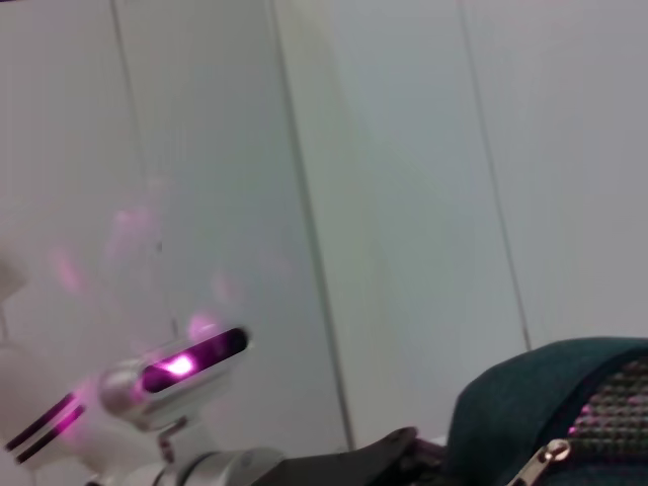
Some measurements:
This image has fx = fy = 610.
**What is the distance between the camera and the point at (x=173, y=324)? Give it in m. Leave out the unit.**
1.44

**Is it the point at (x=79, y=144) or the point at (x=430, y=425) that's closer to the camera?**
point at (x=430, y=425)

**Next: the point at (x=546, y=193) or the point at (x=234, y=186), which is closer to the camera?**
point at (x=546, y=193)

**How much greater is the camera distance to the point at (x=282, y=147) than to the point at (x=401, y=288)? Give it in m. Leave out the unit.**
0.41

